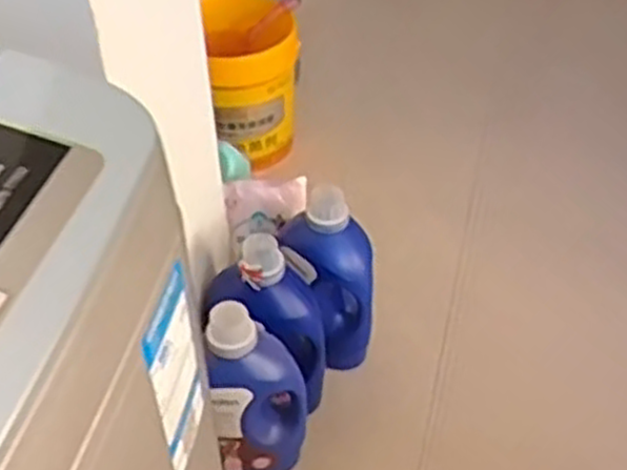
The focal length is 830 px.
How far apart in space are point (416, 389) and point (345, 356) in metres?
0.13

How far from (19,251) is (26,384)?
0.213ft

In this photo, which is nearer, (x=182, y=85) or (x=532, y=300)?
(x=182, y=85)

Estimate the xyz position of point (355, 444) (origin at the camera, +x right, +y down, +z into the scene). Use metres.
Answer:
(0.065, 0.327, 1.287)

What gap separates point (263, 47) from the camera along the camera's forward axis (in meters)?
1.71

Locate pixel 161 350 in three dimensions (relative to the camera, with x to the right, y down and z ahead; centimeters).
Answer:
(-8.2, 6.3, 44.9)

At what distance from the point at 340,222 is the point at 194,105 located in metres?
0.26

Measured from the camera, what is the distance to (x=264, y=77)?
5.403 ft

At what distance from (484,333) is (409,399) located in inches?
8.93

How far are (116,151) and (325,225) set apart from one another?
0.80m

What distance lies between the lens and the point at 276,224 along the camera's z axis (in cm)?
134.8

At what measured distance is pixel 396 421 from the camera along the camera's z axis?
1327 millimetres

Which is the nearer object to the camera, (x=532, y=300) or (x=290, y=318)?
(x=290, y=318)

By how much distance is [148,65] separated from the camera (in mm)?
1103

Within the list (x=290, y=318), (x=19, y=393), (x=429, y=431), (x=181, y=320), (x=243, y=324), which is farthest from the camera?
(x=429, y=431)

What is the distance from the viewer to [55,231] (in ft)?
1.20

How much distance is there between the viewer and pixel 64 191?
383 mm

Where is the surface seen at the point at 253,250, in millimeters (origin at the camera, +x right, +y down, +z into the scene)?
(-82, 22, 1131)

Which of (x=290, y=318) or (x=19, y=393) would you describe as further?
(x=290, y=318)

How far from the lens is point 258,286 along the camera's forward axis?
1.11 meters

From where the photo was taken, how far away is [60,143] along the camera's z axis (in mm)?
402

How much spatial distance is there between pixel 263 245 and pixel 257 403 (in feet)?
0.69

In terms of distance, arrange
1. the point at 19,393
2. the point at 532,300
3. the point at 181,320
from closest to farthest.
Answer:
1. the point at 19,393
2. the point at 181,320
3. the point at 532,300
